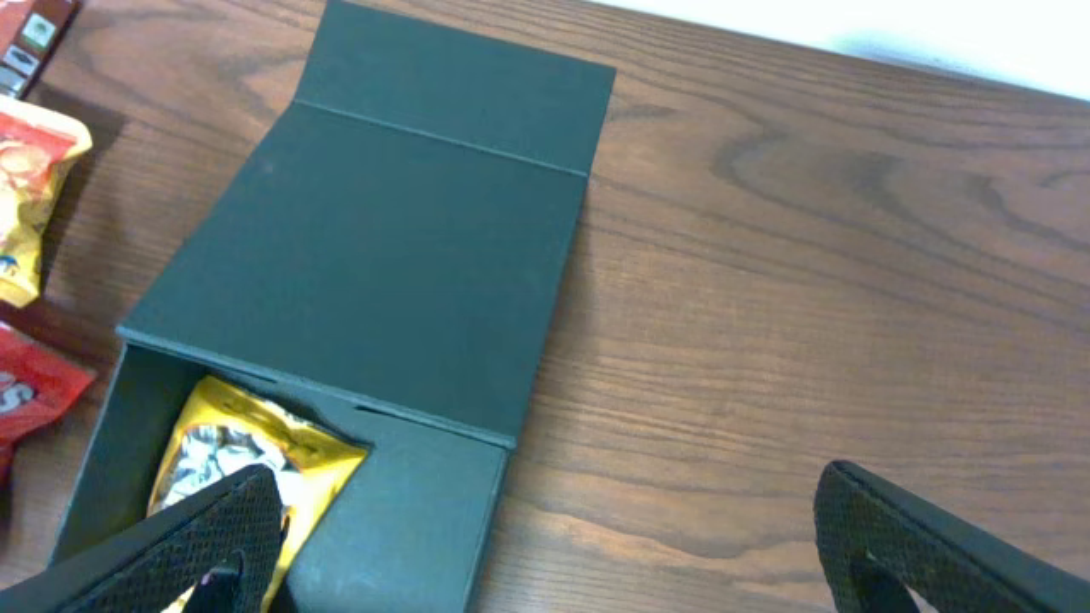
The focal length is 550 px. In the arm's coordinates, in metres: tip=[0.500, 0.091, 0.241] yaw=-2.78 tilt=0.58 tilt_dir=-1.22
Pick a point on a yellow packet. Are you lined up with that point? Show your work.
Yellow packet: at (43, 137)
Spot straight below the gripper: (538, 422)
Error right in the picture ≈ -0.303 m
Error up in the picture ≈ 0.170 m
Picture right, in the arm's axes = (cos(yaw), sin(yaw)) = (cos(-2.78), sin(-2.78)) = (-0.935, -0.354)
Picture up, in the arm's axes = (-sin(yaw), cos(yaw)) = (0.354, -0.935)
Move = error right · picture right + error up · picture up = -0.303 · (-0.935, -0.354) + 0.170 · (0.354, -0.935) = (0.343, -0.052) m
Target = tip + move = (0.500, 0.091) + (0.343, -0.052) = (0.843, 0.039) m
Length of the move = √(0.343² + (-0.052)²) = 0.347 m
Lined up (within 0.02 m)? 0.347 ≥ 0.02, so no
